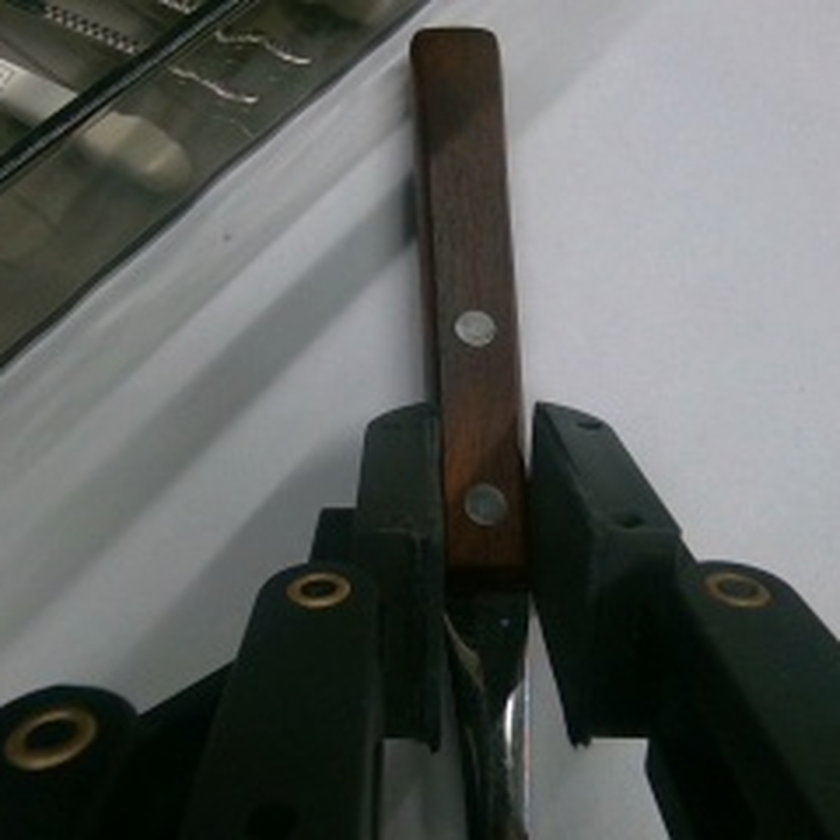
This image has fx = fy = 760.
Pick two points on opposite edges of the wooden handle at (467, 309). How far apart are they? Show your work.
Real size ≈ 1.2 cm
Opposite edges: (425, 312), (515, 306)
Size in the image = √((515 − 425)² + (312 − 306)²) = 90 px
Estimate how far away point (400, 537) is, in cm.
7.3
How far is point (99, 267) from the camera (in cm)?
11.8
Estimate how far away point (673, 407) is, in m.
0.124
